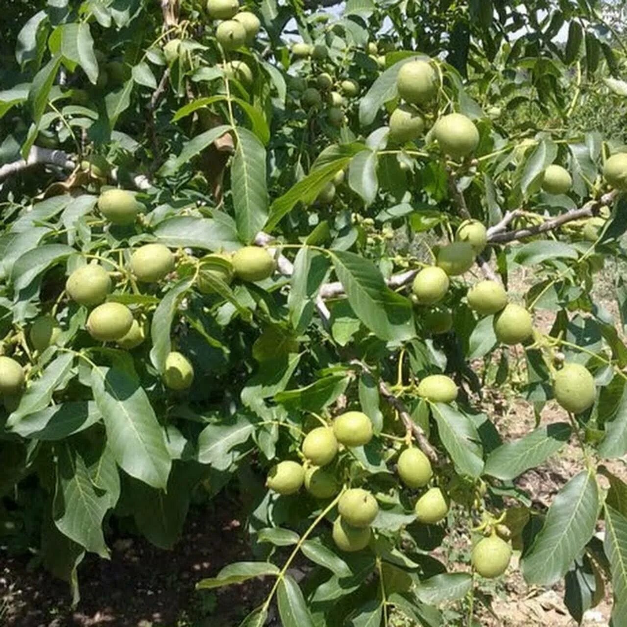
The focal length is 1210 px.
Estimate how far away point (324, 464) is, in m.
1.177
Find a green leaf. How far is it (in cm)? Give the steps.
Pixel: (132, 426)
Endpoints: (100, 366), (161, 488)
Span in the image = √((161 − 100)² + (488 − 366)²) = 136 px
Real span ≈ 12.7 cm
Distance from the camera = focal length × real span / span in the image = 1210 × 12.7 / 136 = 113.0 cm
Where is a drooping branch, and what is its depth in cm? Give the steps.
Pixel: (404, 416)
Endpoints: (356, 359), (439, 462)
Span in the image = √((439 − 356)² + (462 − 359)²) = 132 px
Real span ≈ 13.6 cm
Distance from the camera = focal length × real span / span in the image = 1210 × 13.6 / 132 = 124.7 cm
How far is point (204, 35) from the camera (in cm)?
151.3
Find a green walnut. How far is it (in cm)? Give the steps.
Pixel: (574, 388)
Endpoints: (568, 363), (580, 412)
Span in the image = √((580 − 568)² + (412 − 363)²) = 50 px
Real span ≈ 4.9 cm
Distance from the camera = focal length × real span / span in the image = 1210 × 4.9 / 50 = 118.6 cm
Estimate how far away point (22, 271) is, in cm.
118.4
